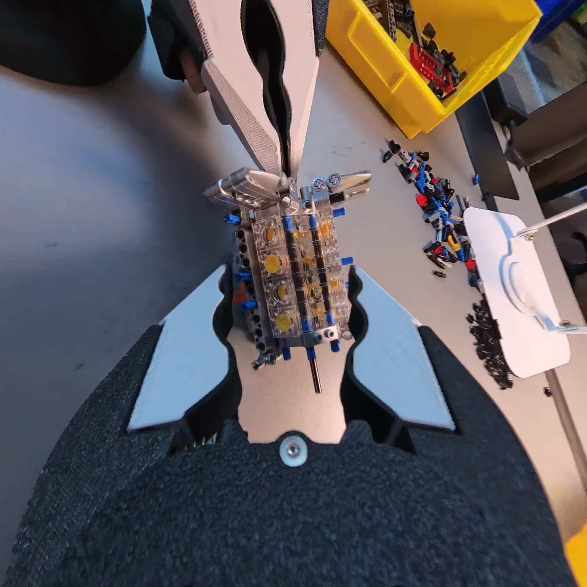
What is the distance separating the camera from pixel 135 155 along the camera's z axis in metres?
0.176

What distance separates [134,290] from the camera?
156mm

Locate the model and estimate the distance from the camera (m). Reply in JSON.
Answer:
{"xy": [295, 276], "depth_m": 0.134}

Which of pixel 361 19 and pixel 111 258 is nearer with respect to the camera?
pixel 111 258

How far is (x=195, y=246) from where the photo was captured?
17.9 cm

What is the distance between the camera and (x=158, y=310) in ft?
0.522

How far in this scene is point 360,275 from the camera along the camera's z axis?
123 mm

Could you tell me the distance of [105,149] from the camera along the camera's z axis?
0.553ft

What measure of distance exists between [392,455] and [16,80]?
0.279m

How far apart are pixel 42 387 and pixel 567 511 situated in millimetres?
500

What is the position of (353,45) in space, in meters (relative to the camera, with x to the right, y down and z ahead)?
(0.066, -0.275, 0.273)

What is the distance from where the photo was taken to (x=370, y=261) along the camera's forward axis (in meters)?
0.246

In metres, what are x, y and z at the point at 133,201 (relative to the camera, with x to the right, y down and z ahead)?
(-0.109, -0.063, 0.169)

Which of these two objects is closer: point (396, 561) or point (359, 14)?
point (396, 561)

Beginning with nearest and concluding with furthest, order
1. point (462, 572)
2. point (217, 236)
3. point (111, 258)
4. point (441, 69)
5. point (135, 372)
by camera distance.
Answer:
1. point (462, 572)
2. point (135, 372)
3. point (111, 258)
4. point (217, 236)
5. point (441, 69)

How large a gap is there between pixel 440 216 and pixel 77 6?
0.369 meters

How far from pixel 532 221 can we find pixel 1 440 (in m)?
0.658

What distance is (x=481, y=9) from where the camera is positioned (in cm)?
37.7
